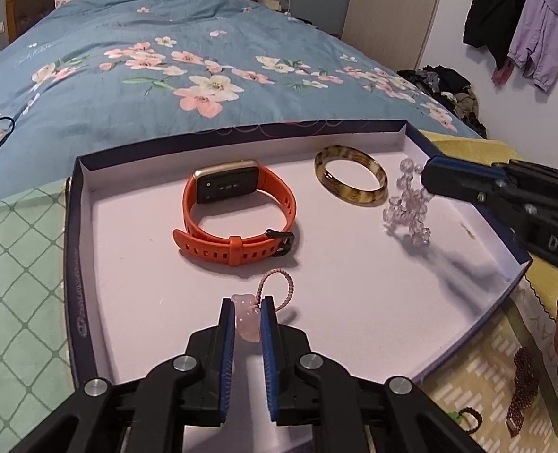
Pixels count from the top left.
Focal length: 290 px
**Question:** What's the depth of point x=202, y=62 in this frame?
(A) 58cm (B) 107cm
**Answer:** (A) 58cm

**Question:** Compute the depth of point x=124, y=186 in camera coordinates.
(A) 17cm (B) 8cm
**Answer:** (A) 17cm

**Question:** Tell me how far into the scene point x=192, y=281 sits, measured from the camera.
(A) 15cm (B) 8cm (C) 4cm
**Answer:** (A) 15cm

